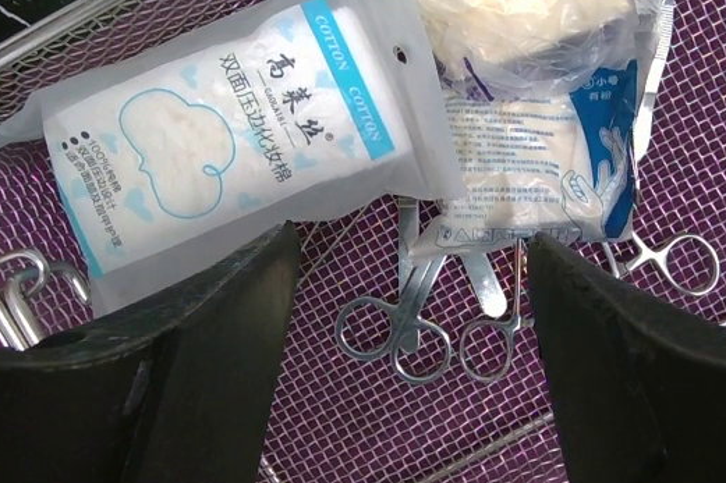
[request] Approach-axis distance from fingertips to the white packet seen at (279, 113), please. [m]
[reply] 0.059 meters
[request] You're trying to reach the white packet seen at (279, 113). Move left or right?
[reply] left
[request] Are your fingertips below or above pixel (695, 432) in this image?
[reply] above
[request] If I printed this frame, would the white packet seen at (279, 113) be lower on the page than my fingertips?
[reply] no
